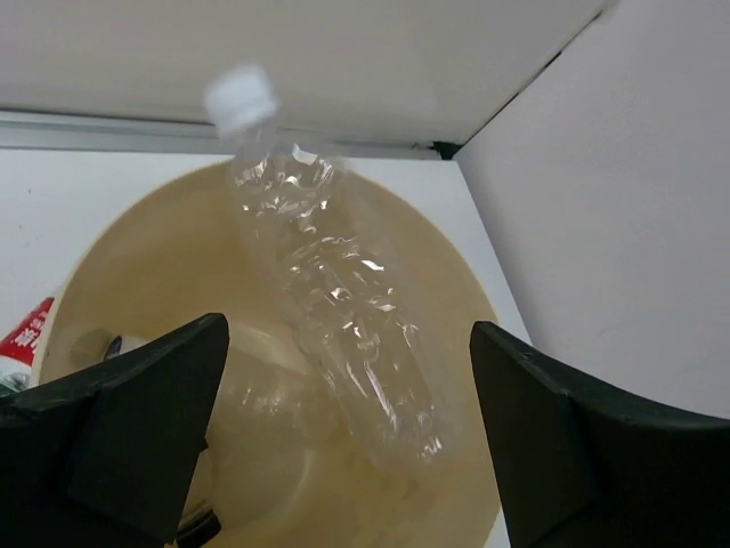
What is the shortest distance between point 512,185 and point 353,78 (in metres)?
0.292

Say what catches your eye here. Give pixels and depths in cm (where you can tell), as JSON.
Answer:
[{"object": "bin", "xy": [138, 262], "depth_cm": 23.1}, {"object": "clear white-capped bottle", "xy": [330, 285]}]

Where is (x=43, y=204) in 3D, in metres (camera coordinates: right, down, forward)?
(-0.294, -0.067, 0.406)

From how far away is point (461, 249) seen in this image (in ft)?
2.116

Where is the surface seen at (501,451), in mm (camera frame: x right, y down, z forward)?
(35, 45, 115)

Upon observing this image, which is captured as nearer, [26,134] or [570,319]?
[26,134]

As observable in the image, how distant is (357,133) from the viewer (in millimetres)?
637

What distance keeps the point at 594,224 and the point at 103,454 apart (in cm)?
60.2

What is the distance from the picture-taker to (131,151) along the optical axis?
474mm

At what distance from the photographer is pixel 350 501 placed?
1.086 ft

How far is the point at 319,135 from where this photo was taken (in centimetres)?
61.5

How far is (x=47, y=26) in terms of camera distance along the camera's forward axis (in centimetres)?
36.5

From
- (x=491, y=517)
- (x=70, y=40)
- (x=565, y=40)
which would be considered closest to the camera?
(x=491, y=517)

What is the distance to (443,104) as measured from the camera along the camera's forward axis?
2.063 feet

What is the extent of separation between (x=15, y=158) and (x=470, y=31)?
1.595 feet

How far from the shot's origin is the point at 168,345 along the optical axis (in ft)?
0.366

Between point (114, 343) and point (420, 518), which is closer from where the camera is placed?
point (114, 343)

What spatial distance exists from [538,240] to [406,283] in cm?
41.0
